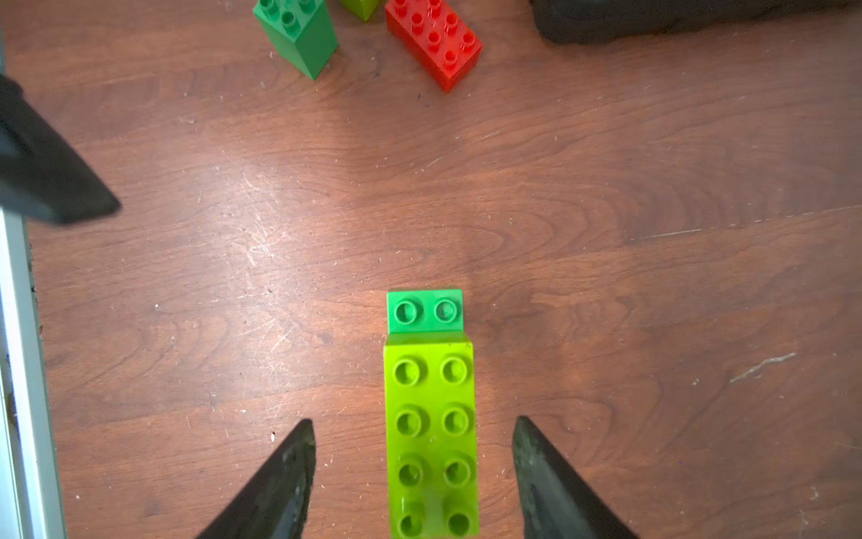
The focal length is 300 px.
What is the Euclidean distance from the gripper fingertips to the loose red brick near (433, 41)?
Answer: Around 0.220 m.
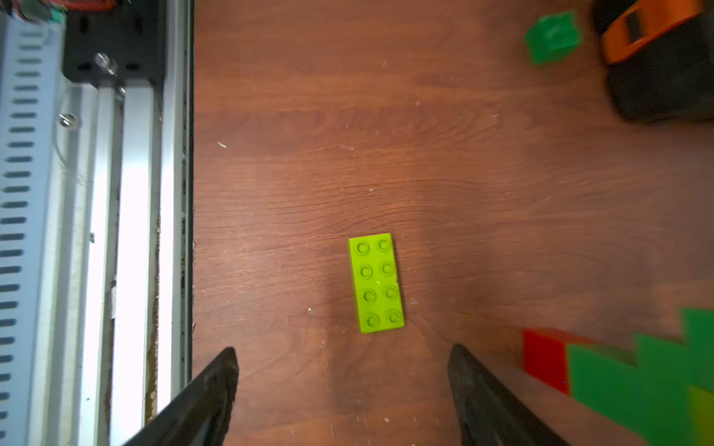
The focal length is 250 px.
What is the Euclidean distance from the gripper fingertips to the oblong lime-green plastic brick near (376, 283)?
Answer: Around 0.101 m.
